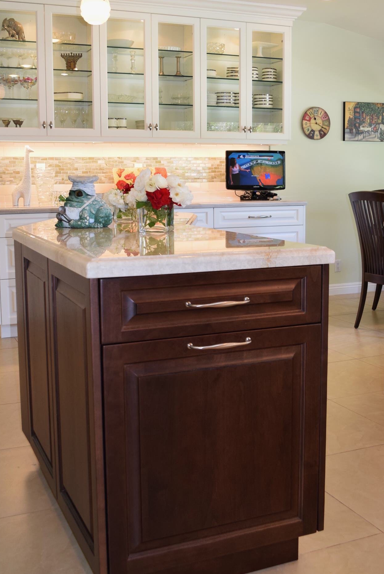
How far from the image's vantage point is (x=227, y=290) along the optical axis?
1618 millimetres

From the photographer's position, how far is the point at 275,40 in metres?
5.20

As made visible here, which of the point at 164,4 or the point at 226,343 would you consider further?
the point at 164,4

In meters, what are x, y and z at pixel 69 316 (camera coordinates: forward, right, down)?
(1.74, -0.33, 0.08)

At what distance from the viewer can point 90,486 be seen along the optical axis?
164cm

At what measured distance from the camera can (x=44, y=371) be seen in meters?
2.14

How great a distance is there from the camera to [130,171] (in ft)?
16.1

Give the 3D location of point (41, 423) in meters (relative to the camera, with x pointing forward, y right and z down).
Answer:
(2.29, -0.53, 0.48)

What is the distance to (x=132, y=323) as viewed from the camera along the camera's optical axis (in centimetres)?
153

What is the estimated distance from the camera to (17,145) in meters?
4.84

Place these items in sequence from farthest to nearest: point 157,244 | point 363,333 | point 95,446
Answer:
1. point 363,333
2. point 157,244
3. point 95,446

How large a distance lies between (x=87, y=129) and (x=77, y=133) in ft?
0.27

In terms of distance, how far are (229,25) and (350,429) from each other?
3.50 meters

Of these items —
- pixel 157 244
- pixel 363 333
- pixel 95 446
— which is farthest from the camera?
pixel 363 333

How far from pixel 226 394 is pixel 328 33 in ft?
16.0

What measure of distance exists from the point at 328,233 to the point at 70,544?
14.4ft

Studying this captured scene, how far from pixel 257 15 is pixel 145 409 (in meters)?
4.34

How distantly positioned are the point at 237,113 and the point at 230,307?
3.83 meters

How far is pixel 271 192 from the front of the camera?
5.23 m

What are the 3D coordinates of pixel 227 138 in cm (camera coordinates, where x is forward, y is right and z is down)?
(512, 29, -121)

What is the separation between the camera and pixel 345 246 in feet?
19.5

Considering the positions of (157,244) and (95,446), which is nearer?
(95,446)

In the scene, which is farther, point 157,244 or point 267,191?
point 267,191
